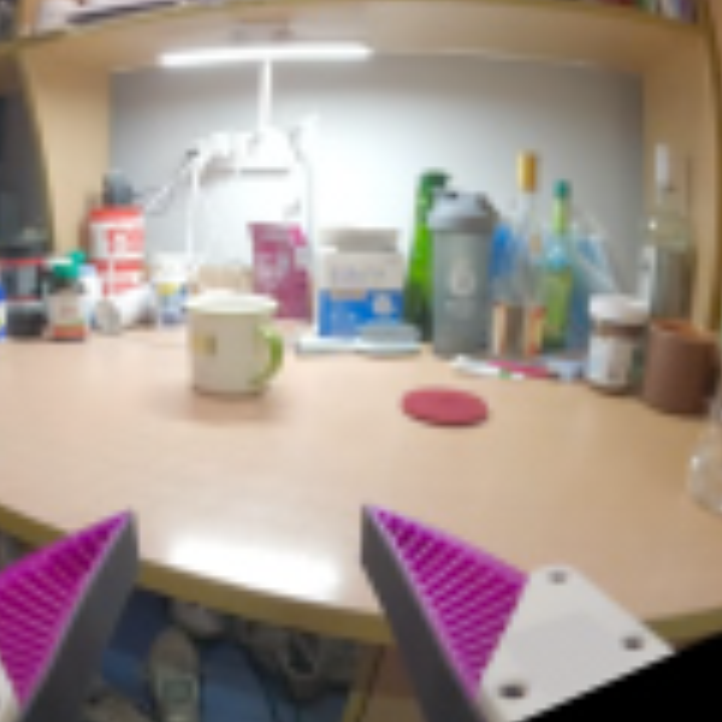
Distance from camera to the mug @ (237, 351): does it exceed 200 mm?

yes

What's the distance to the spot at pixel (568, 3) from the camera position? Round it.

About 48 cm from the camera.

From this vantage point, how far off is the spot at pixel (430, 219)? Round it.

68 cm from the camera.

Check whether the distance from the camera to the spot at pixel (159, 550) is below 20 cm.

no

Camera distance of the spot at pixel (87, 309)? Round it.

It's roughly 68 cm from the lens.

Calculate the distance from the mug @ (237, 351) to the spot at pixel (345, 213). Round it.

Approximately 54 cm.

